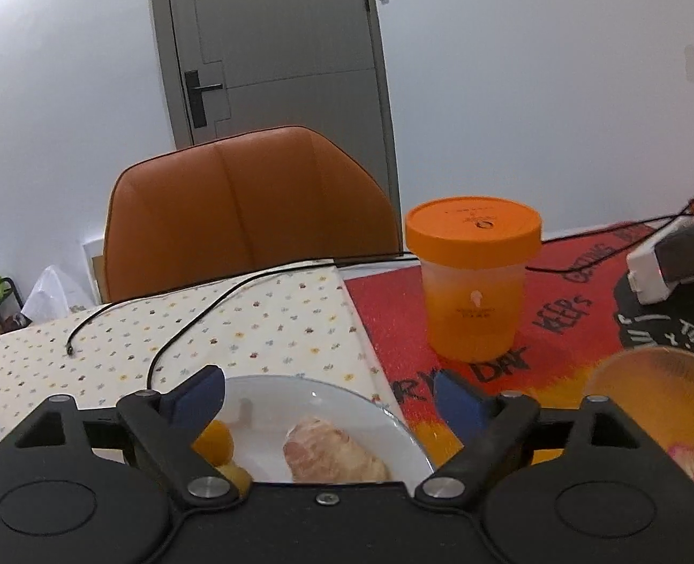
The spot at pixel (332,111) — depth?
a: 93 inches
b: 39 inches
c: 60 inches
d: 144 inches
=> c: 60 inches
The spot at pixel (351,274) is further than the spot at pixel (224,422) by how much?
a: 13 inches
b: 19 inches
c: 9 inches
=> c: 9 inches
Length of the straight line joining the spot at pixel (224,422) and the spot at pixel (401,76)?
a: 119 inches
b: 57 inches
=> b: 57 inches
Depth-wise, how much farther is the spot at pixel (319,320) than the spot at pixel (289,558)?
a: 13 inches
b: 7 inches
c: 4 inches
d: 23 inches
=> a: 13 inches
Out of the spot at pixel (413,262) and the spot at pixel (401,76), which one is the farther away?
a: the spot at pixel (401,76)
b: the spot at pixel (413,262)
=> a: the spot at pixel (401,76)
